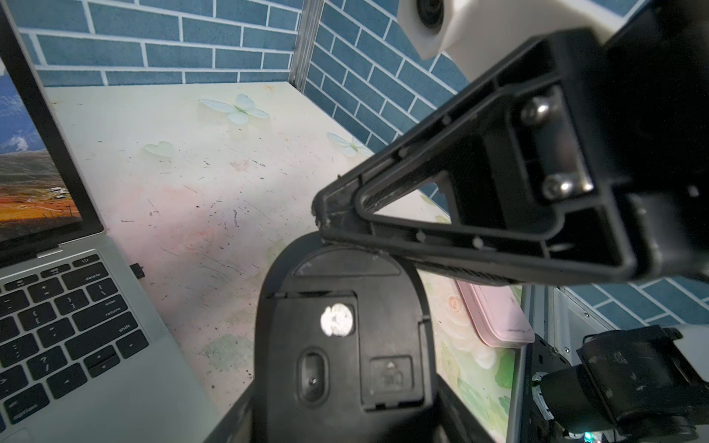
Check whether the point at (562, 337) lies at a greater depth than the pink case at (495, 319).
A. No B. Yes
B.
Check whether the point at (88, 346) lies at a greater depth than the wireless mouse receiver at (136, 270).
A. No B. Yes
A.
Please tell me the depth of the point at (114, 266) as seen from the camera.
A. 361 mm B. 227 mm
B.
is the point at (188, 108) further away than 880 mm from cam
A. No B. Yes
A.
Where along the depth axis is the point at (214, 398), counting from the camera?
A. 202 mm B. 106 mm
A.
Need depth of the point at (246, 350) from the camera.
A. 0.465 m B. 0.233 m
B.
